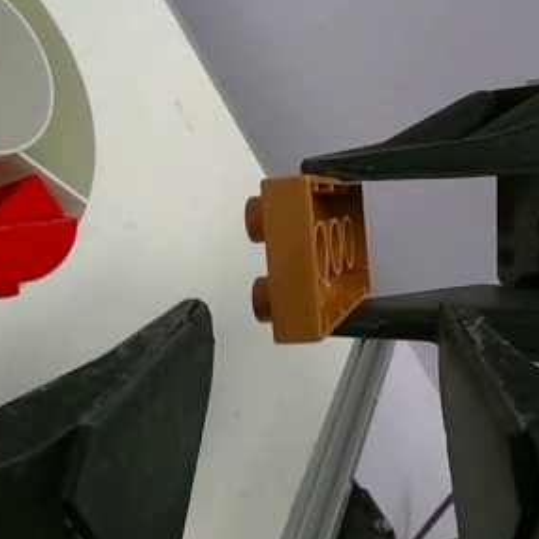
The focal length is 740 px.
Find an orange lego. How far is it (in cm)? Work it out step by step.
Location: (308, 217)
Edges: (301, 175), (315, 340)
Span in the image = √((315 - 301)² + (340 - 175)²) = 166 px
Real span ≈ 3.2 cm
Depth = focal length × real span / span in the image = 740 × 3.2 / 166 = 14.3 cm
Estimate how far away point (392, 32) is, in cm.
57.3
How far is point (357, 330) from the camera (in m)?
0.175
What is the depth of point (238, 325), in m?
0.526
